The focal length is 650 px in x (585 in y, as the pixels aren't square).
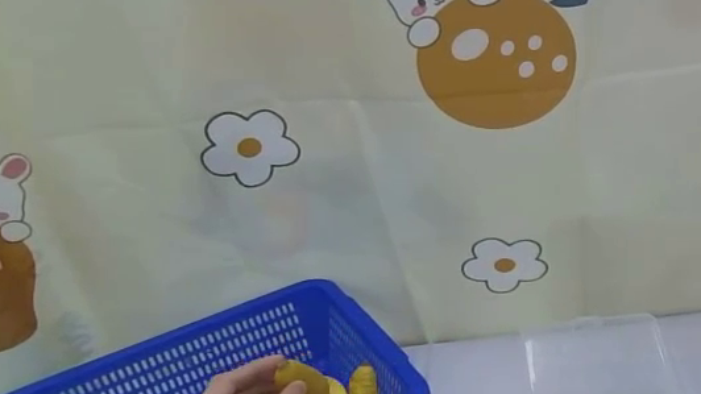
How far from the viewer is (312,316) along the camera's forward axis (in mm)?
753

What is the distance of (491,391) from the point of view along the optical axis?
663mm

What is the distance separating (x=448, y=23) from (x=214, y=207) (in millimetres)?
322

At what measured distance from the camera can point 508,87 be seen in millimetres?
544

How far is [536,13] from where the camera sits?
1.667ft

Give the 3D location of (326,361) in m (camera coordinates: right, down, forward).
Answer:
(-0.025, 0.212, 0.768)

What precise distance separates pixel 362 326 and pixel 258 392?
0.558ft

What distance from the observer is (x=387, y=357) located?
0.608 m

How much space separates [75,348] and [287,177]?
33.3cm

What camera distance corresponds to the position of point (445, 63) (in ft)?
1.774

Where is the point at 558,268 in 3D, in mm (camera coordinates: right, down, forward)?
(223, 85, 668)

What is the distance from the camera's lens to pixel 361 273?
28.20 inches

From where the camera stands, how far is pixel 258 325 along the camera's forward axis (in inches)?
29.34

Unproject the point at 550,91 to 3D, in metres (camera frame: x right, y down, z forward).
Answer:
(0.173, -0.102, 0.540)

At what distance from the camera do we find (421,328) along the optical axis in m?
0.750

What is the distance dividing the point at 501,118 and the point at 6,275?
497 mm
